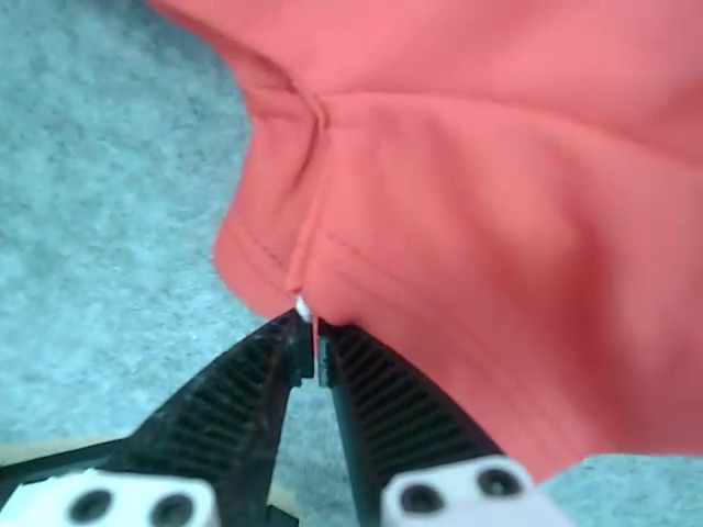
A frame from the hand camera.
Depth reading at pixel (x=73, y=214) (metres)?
about 0.123 m
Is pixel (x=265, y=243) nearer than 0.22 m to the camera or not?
yes
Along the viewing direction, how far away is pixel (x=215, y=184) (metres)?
about 0.118 m
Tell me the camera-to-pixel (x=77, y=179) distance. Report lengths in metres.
about 0.119 m
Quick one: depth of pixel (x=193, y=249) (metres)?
about 0.126 m
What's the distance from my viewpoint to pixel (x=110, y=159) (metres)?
about 0.116 m
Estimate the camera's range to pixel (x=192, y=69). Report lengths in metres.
about 0.106 m
